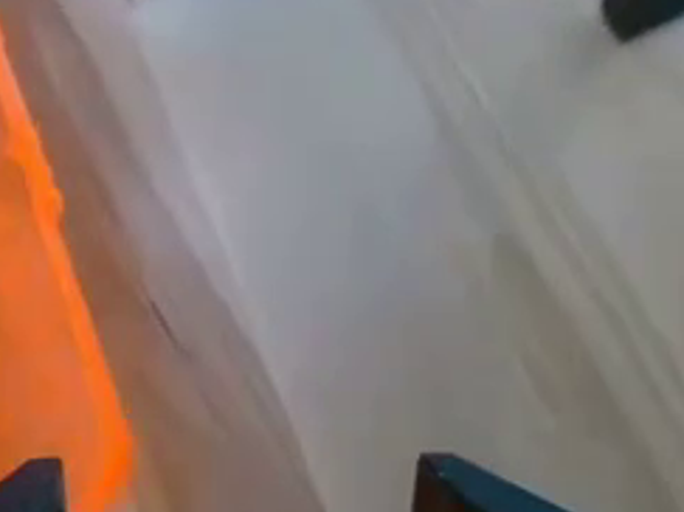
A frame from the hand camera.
What's the depth of point (406, 499) in this frame (millimetres)? A rough figure will do. Return JSON.
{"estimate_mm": 221}
How far is point (477, 189) from where the picture was taken (millimetres)? A rough figure will do. Return JSON.
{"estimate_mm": 254}
What's the camera depth reading for point (195, 263) (millimetres)? A rough figure will do. Return JSON.
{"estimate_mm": 252}
Measure how far point (195, 263) and point (477, 189) are from each other. Measure in millimetres. A rough figure will do. Return JSON.
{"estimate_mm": 78}
What distance separates point (406, 499) from point (603, 234) (millimetres)? A rough figure will do. Return JSON.
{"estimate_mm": 84}
Tell me the distance from the camera to point (311, 378). Measure in millimetres. A rough figure will do. Return JSON.
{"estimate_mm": 236}
From the camera's point of view, is point (502, 74) or point (184, 474) farther away? Return JSON.
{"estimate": "point (502, 74)"}
